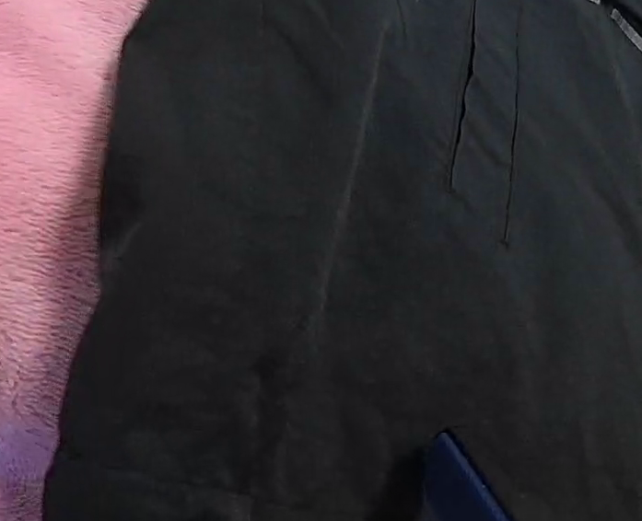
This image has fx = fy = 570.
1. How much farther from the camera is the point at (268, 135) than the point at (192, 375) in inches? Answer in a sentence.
The difference in camera distance, the point at (268, 135) minus the point at (192, 375), is 1.1 inches.
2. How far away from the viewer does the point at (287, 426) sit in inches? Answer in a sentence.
From the viewpoint of this photo, the point at (287, 426) is 4.3 inches away.
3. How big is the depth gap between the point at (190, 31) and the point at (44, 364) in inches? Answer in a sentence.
Relative to the camera, the point at (190, 31) is deeper than the point at (44, 364) by 1.2 inches.
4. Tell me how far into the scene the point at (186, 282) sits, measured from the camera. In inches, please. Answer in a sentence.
From where the picture was taken, the point at (186, 282) is about 3.8 inches away.
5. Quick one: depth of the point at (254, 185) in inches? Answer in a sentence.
The photo places the point at (254, 185) at a depth of 4.5 inches.
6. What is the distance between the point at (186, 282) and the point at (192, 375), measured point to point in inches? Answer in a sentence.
Taking depth into account, the point at (186, 282) and the point at (192, 375) are 0.6 inches apart.
